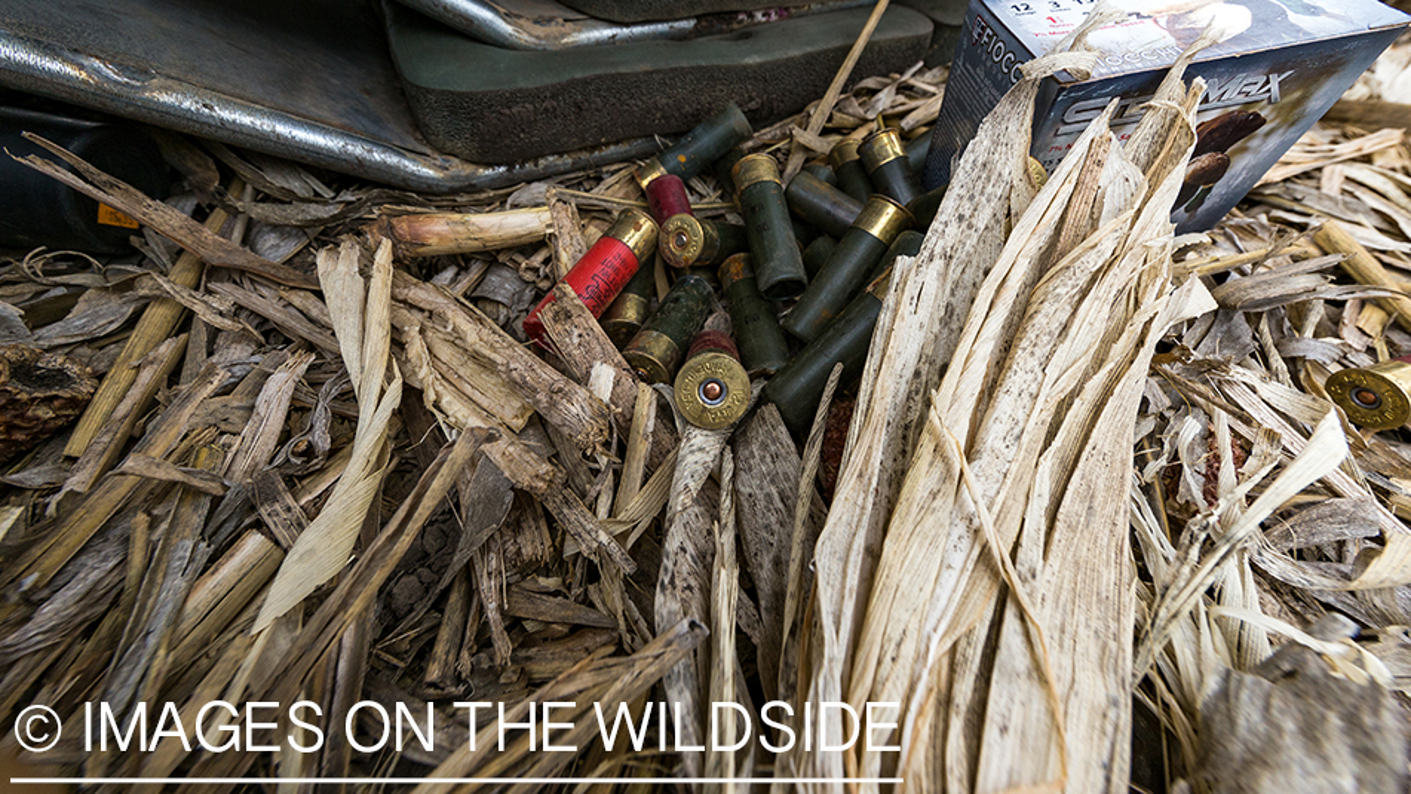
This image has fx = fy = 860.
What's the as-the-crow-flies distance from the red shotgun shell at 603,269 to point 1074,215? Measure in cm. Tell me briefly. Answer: approx 14.2cm
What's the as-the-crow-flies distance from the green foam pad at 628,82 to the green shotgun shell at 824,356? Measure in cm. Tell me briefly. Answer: approx 13.0cm
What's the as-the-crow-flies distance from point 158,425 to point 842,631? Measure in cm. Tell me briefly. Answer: approx 19.6cm
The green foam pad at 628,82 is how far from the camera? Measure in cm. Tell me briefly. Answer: Estimated at 31.0cm.
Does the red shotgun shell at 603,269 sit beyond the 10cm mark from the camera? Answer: Yes.
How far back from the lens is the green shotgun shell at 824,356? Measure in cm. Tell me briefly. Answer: It's about 25.1cm away.
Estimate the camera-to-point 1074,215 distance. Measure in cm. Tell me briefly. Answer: That's 22.6cm.
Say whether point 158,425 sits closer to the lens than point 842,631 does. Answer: No.
